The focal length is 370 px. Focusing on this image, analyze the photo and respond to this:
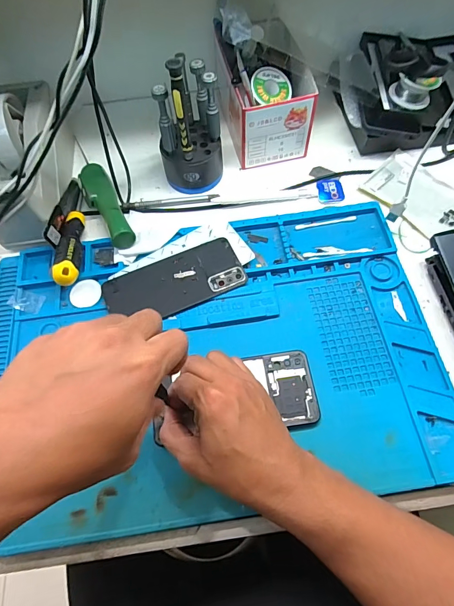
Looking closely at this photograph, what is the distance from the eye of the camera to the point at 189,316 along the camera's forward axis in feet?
1.349

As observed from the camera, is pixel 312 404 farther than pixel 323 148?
No

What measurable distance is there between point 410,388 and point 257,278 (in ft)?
0.650

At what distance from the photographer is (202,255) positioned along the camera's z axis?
1.445 ft

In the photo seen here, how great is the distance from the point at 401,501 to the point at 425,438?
64 millimetres

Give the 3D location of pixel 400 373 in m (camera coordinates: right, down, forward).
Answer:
(0.178, 0.072, 0.379)

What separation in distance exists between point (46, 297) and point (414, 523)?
1.395ft

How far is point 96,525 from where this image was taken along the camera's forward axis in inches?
13.21

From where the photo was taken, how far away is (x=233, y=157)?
0.533 meters

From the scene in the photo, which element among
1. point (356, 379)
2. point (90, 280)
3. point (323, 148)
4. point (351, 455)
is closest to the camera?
point (351, 455)

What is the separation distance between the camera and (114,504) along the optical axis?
1.120ft

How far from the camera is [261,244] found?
0.458 metres

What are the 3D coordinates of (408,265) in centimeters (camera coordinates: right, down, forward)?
(21.5, -4.5, 43.7)

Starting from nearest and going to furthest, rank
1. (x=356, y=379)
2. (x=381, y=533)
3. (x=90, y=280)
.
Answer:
(x=381, y=533) < (x=356, y=379) < (x=90, y=280)

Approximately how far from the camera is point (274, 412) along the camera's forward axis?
0.312 m

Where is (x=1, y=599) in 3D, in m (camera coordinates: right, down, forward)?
(-0.562, 0.739, 0.921)

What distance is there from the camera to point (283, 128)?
1.547ft

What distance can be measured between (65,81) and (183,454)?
0.345 metres

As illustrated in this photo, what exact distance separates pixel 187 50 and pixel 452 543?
0.656 metres

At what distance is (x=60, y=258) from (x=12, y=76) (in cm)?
30.2

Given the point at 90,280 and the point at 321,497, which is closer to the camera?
the point at 321,497

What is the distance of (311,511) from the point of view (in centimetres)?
27.4

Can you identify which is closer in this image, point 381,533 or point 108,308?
point 381,533
